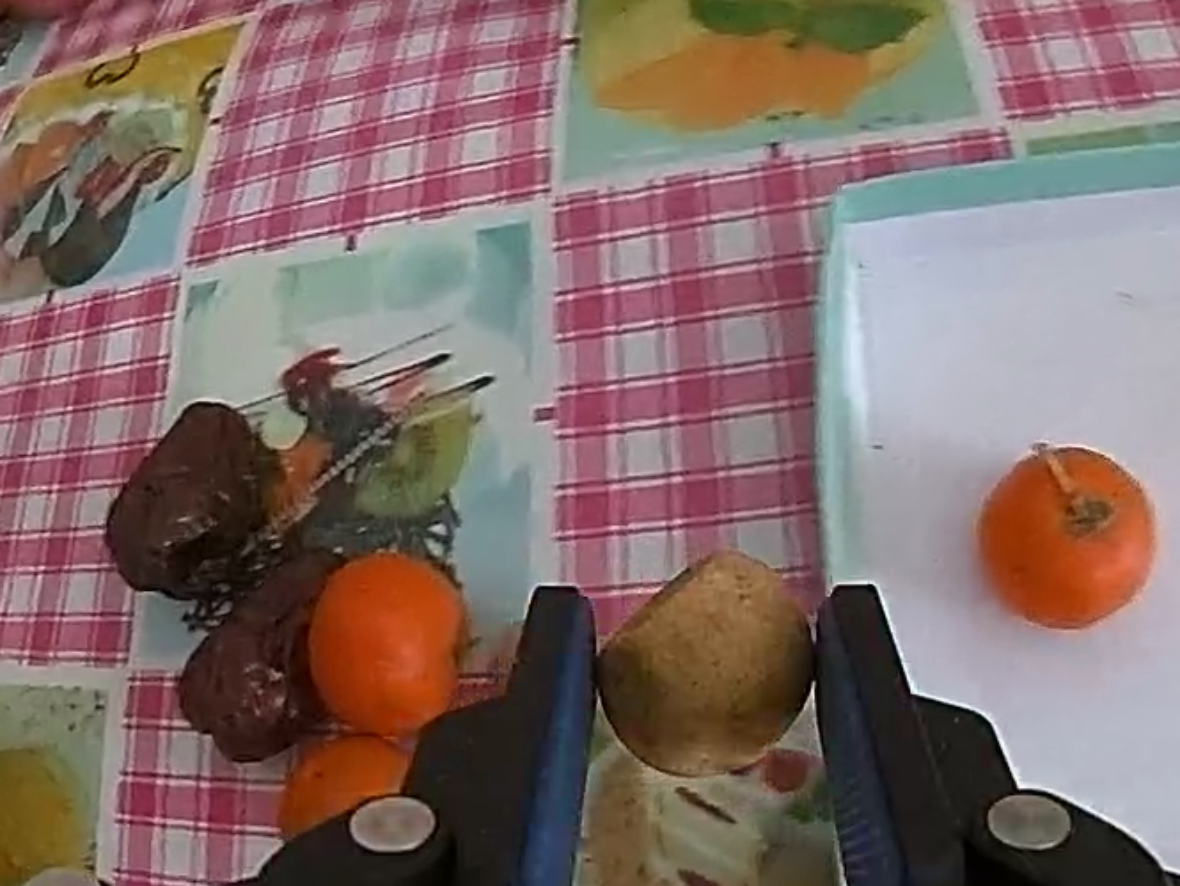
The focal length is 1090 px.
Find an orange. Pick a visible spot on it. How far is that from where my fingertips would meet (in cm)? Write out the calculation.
Where the fingertips would meet: at (702, 639), depth ~ 12.9 cm
Orange: at (1067, 542), depth ~ 19.0 cm
Forward = object depth - fingertip depth = 19.0 - 12.9 = 6.1 cm
Right of the fingertips ~ 6.8 cm
Down from the fingertips ~ 0.1 cm
Distance = sqrt(forward**2 + right**2 + down**2) = sqrt(6.1**2 + 6.8**2 + 0.1**2) = 9.1 cm
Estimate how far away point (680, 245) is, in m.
0.28
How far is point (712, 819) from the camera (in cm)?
21.0
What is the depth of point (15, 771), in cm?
24.2
